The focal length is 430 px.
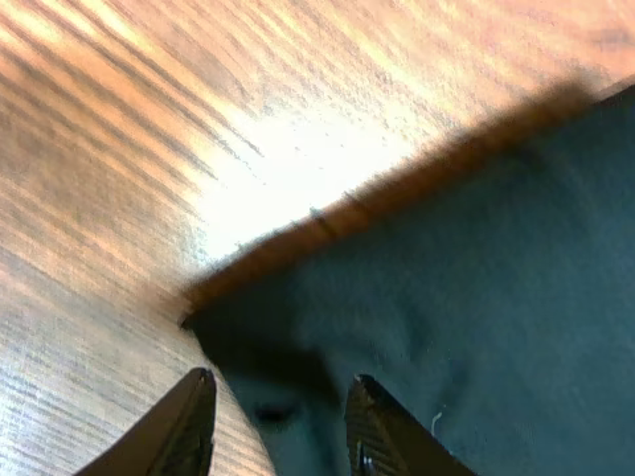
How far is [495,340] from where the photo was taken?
16.0 cm

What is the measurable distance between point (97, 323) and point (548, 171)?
15.6 cm

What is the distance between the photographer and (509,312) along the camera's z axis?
16.0cm

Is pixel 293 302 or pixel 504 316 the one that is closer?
pixel 293 302

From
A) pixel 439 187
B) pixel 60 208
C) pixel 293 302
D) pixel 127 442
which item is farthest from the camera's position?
pixel 439 187

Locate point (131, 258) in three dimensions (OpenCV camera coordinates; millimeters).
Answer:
(-55, 6, 123)

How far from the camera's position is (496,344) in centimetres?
16.1

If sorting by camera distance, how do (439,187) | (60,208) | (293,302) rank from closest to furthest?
(60,208) → (293,302) → (439,187)

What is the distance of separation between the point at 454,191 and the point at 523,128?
0.137ft

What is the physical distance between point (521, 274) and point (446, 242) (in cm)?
3.2

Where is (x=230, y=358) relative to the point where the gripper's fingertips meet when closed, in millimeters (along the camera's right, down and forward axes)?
(-19, 4, 38)

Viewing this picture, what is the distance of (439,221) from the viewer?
0.149 m

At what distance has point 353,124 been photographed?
144 mm

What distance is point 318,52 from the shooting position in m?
0.137

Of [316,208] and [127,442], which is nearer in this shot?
[127,442]

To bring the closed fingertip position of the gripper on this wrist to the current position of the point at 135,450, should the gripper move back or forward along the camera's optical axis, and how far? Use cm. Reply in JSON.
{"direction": "back", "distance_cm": 3.7}

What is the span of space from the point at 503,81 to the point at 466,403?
0.396 ft

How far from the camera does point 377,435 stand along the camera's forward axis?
0.071 m

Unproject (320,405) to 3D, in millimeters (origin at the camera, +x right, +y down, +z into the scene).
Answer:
(1, 56, 145)

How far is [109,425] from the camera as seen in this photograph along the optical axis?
12.5cm

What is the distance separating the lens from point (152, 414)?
6.8cm

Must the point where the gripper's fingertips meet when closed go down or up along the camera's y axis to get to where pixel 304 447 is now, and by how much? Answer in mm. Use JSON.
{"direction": "down", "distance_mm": 37}

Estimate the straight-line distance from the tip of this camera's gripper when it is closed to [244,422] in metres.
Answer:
0.054

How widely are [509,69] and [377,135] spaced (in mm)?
60

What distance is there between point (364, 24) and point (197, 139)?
6.7 cm

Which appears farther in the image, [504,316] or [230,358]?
[504,316]

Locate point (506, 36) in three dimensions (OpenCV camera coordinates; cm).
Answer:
(6.9, -7.4, 16.2)
